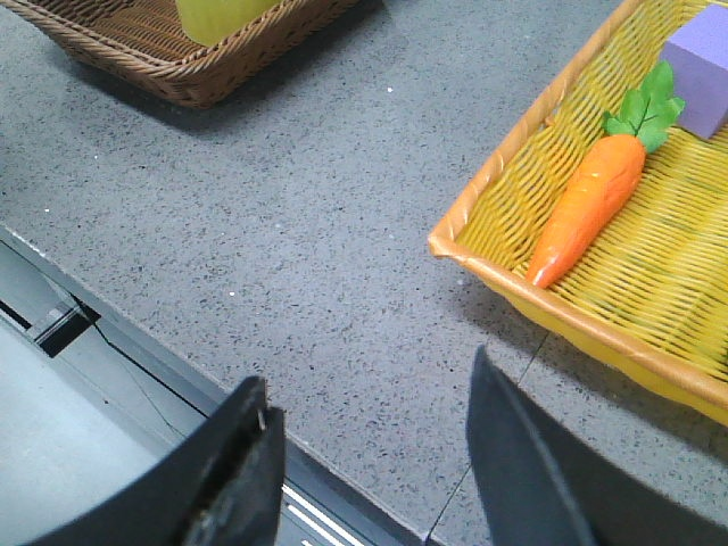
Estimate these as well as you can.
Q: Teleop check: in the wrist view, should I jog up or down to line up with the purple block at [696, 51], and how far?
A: 7 cm up.
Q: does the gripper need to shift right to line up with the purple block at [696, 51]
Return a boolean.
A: True
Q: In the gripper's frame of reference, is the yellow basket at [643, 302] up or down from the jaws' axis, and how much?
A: 7 cm down.
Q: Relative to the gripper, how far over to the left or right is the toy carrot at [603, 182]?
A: 15 cm right.
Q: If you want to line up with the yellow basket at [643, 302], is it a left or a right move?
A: Right.
